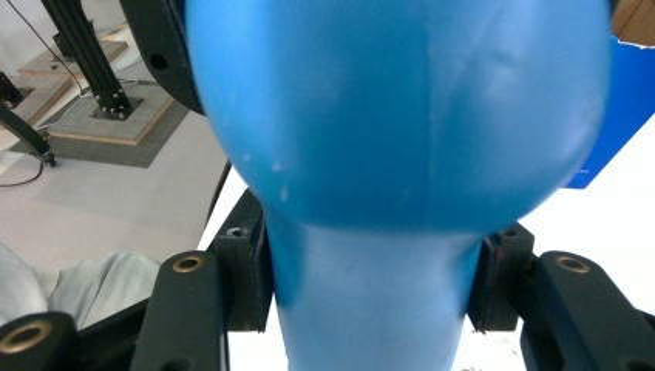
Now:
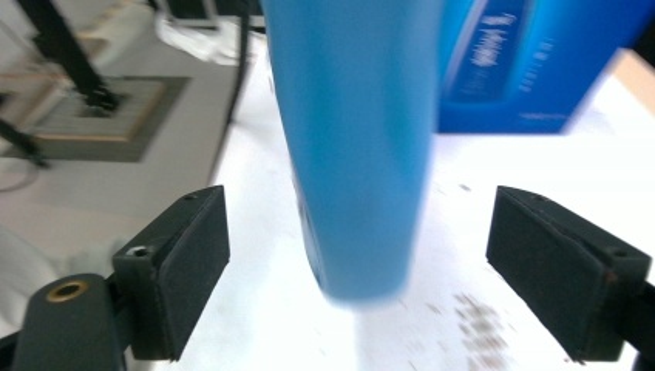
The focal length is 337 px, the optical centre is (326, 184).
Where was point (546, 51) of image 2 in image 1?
hidden
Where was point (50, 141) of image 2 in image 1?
[61, 139]
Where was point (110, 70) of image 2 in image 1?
[127, 73]
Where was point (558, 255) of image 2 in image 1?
on the gripper
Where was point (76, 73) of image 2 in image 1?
[93, 74]
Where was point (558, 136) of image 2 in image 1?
[580, 189]
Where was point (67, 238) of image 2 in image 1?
[65, 239]
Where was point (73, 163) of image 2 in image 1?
[80, 163]
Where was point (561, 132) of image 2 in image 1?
[585, 184]
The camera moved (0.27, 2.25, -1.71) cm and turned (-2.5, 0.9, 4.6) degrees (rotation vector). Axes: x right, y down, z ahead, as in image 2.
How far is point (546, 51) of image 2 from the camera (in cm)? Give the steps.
Match in image 1: hidden, so can't triangulate
Estimated depth: about 30.7 cm
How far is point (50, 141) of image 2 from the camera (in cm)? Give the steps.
Match in image 1: (61, 139)
Lens distortion: small
Corrected for the turn = (61, 139) rotated by (2.5, -0.9, -4.6) degrees = (47, 145)
Parallax in y = 145 - 141 = 4 px, too small to triangulate
Estimated depth: about 142.8 cm
